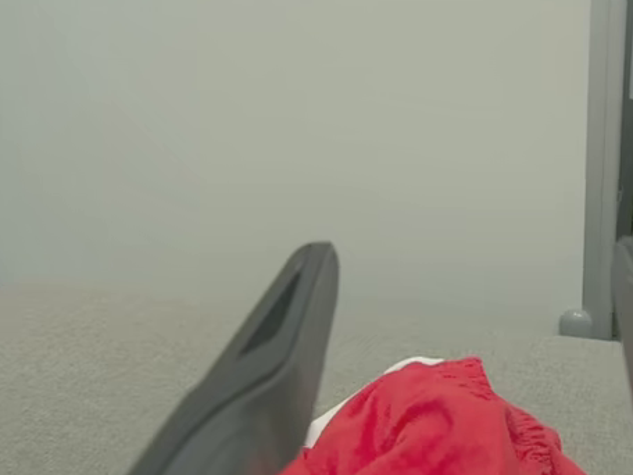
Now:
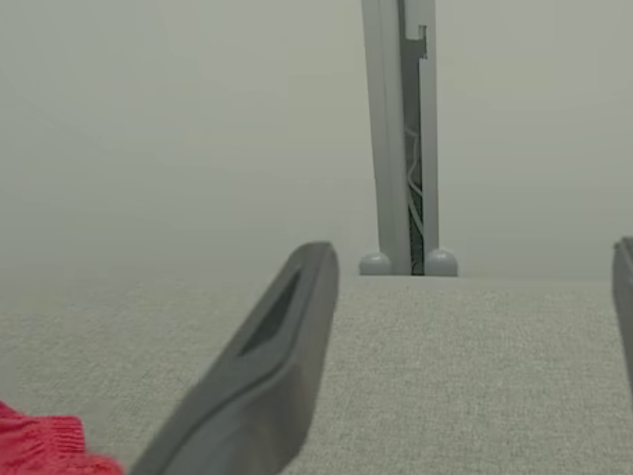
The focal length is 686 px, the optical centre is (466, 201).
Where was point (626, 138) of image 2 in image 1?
out of view
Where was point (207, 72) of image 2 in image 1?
[433, 124]
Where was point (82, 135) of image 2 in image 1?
[315, 175]
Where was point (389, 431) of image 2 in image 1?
out of view
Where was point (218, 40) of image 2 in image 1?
[447, 94]
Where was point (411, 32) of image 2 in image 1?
out of view
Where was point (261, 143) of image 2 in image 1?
[476, 193]
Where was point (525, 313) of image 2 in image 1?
out of view
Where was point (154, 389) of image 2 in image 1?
hidden
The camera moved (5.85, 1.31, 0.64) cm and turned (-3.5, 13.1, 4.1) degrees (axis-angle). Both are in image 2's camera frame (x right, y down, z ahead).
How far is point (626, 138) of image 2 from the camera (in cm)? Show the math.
Same point in image 1: out of view, so can't triangulate
Estimated depth ≈ 73.7 cm
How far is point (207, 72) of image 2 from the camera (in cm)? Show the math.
Same point in image 1: (433, 124)
Lens distortion: small
Corrected for the turn = (433, 124) rotated by (3.5, -13.1, -4.1) degrees = (263, 86)
Parallax in x = 263 - 207 = 56 px
Pixels from centre = 263 - 466 = -203 px
Depth = (focal length · move right - pixels from centre · move ahead) / parallax = (686 · 5.85 - (-203) · 0.64) / 56 = (4013.1 - (-129.92)) / 56 = 4143.02 / 56 = 74.0 cm
